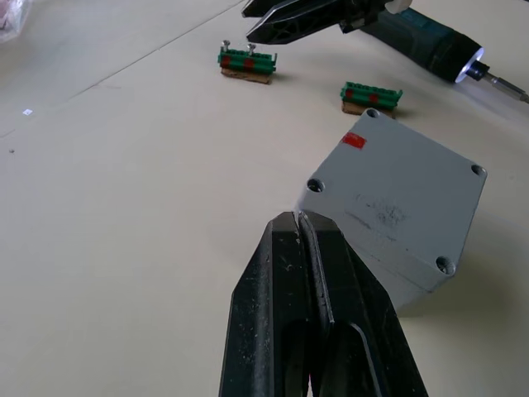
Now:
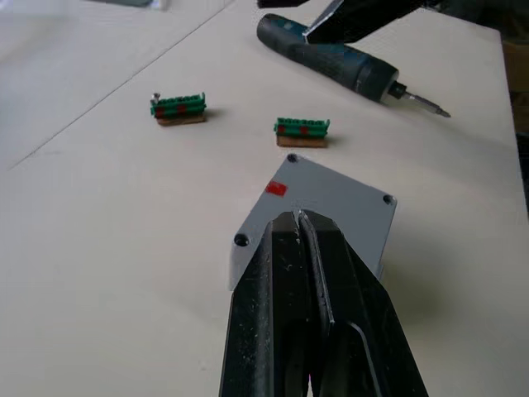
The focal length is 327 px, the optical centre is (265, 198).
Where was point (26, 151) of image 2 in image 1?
[92, 85]
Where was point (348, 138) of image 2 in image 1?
[420, 113]
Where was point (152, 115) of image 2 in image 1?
[218, 63]
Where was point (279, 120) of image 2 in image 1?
[348, 84]
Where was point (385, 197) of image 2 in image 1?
[474, 167]
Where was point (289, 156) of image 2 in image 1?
[368, 111]
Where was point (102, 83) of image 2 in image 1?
[169, 31]
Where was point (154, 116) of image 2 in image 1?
[219, 64]
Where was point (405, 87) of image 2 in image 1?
[488, 67]
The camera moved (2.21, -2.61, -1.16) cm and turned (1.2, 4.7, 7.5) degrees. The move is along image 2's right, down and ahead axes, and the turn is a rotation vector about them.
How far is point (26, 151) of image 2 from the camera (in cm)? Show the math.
In image 1: (92, 85)
Lens distortion: small
With the camera's turn undone = (92, 85) rotated by (-1.2, -4.7, -7.5) degrees = (44, 113)
Shift in y = 113 − 151 = -38 px
Pixels from centre = 113 − 198 = -85 px
Depth = (focal length × move down − pixels from centre × move ahead) ÷ shift = (327 × (-2.61) − (-85) × (-1.16)) ÷ (-38) = (-853.47 − 98.6) ÷ (-38) = -952.07 ÷ (-38) = 25.1 cm
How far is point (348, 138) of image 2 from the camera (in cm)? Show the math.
In image 1: (420, 113)
Lens distortion: small
With the camera's turn undone = (420, 113) rotated by (-1.2, -4.7, -7.5) degrees = (376, 106)
Shift in y = 106 − 138 = -32 px
Pixels from centre = 106 − 198 = -92 px
Depth = (focal length × move down − pixels from centre × move ahead) ÷ shift = (327 × (-2.61) − (-92) × (-1.16)) ÷ (-32) = (-853.47 − 106.72) ÷ (-32) = -960.19 ÷ (-32) = 30.0 cm
